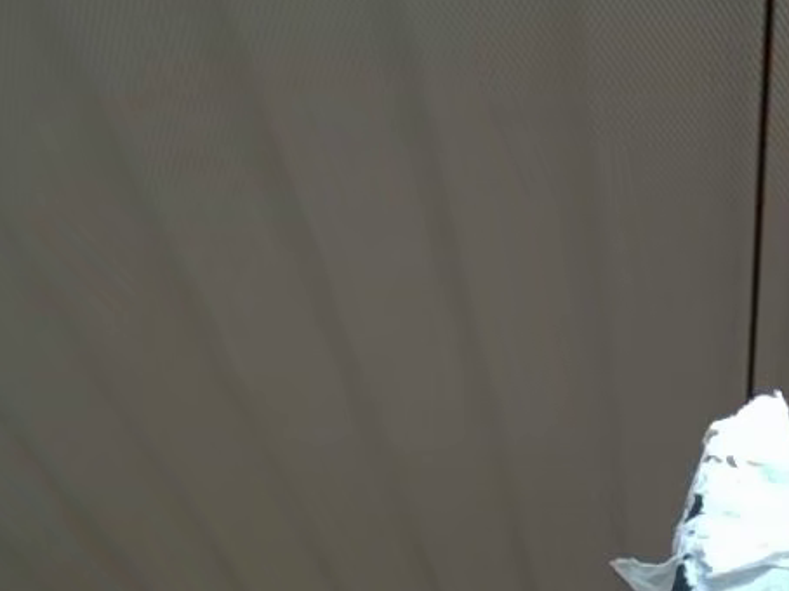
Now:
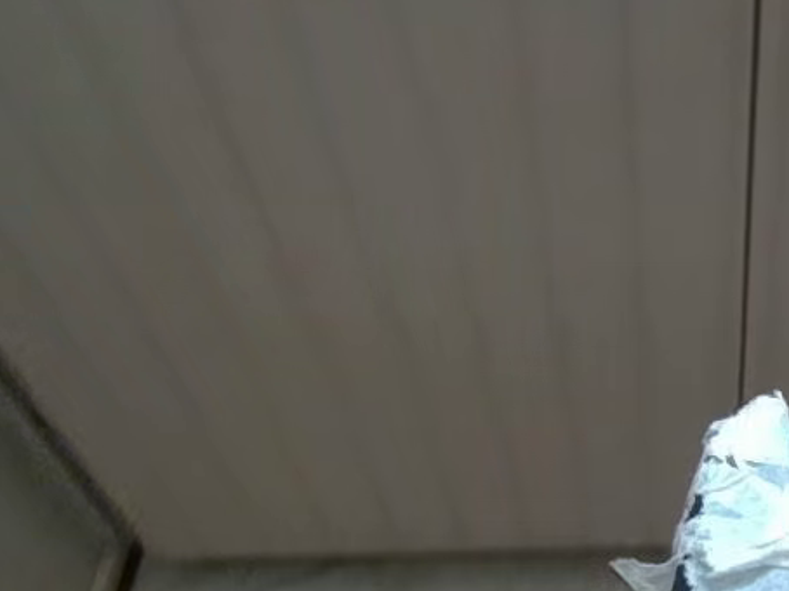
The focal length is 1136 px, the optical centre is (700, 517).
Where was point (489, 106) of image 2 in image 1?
[425, 380]
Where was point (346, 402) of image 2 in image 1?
out of view
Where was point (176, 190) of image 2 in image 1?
[50, 459]
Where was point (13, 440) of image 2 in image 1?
out of view
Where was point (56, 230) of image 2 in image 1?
out of view
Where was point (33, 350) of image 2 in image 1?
out of view
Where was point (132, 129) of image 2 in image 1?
out of view
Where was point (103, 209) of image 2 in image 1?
out of view
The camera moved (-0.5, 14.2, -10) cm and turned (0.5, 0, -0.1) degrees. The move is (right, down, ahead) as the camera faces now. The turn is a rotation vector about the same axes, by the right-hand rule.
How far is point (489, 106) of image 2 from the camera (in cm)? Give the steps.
Match in image 1: (425, 380)
Lens distortion: small
With the camera's turn undone = (425, 380) rotated by (-0.5, 0, 0.1) degrees = (426, 390)
Disparity in y = 390 - 106 = 284 px
Pixels from centre = 390 - 517 = -127 px
Depth = (focal length * move down - pixels from centre * move ahead) / disparity = (1136 * 14.2 - (-127) * (-10)) / 284 = (16131.2 - 1270) / 284 = 14861.2 / 284 = 52.3 cm
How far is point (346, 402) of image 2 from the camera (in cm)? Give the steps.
Match in image 1: out of view, so can't triangulate
Depth: about 69.4 cm
